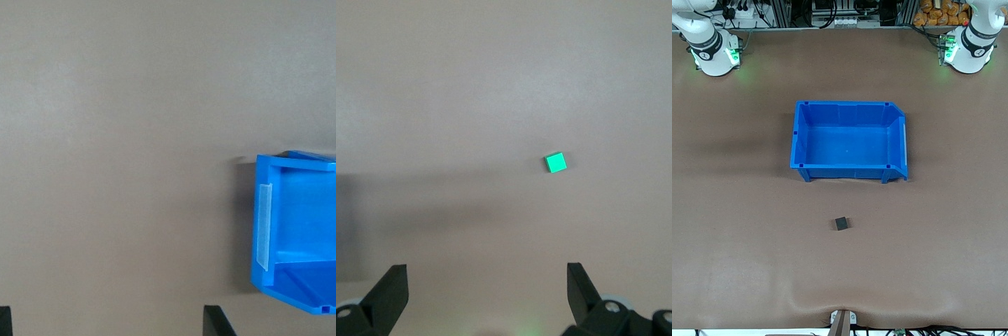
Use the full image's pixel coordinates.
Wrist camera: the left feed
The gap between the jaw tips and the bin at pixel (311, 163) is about 42cm.
